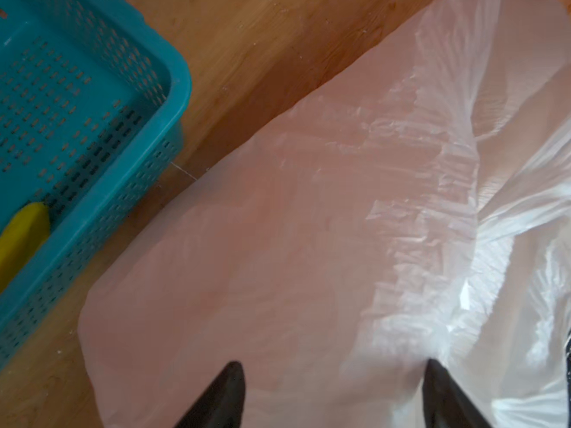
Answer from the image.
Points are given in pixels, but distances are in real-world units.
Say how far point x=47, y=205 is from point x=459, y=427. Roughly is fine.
37 cm
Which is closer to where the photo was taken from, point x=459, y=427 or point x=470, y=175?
Point x=459, y=427
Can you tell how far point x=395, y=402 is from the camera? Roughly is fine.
9 cm
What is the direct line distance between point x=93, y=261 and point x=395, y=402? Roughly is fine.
31 cm
